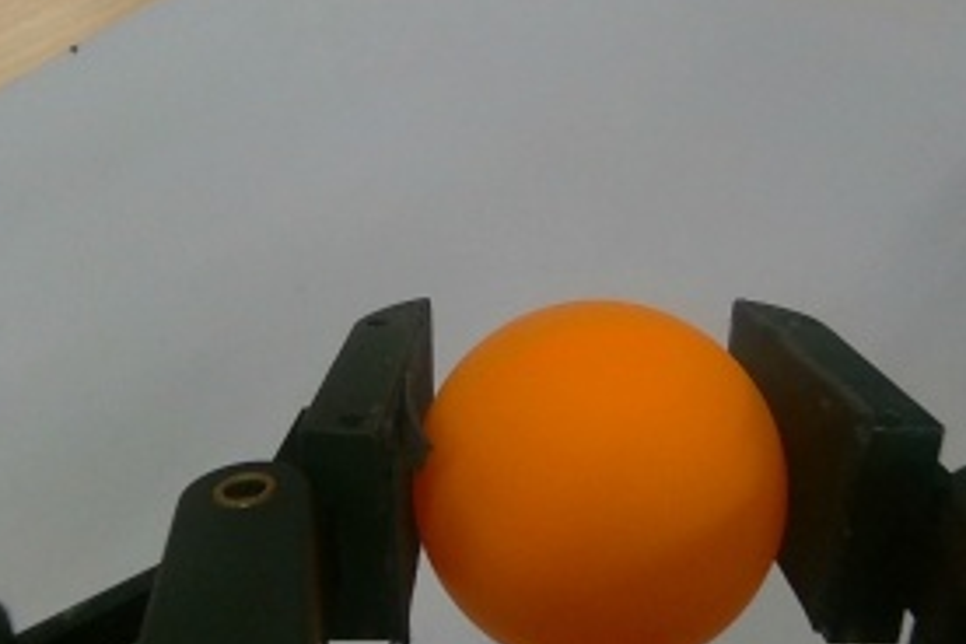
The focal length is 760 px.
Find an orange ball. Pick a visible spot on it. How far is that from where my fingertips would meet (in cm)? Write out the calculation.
Where the fingertips would meet: at (572, 367), depth ≈ 11.2 cm
Orange ball: at (603, 477), depth ≈ 7.9 cm
Forward = object depth − fingertip depth = 7.9 − 11.2 = -3.3 cm
Right of the fingertips ≈ 0.0 cm
Down from the fingertips ≈ 1.1 cm
Total distance = √(forward² + right² + down²) = √((-3.3)² + 0.0² + 1.1²) = 3.5 cm
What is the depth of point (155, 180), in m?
0.265
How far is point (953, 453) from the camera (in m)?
0.271
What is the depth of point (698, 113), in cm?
31.0
